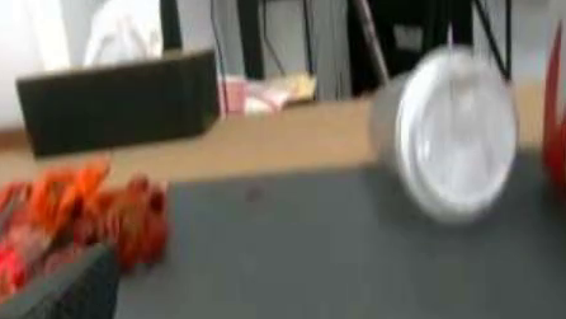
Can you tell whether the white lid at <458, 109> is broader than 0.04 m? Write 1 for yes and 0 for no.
1
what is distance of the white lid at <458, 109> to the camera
About 0.419 m from the camera.
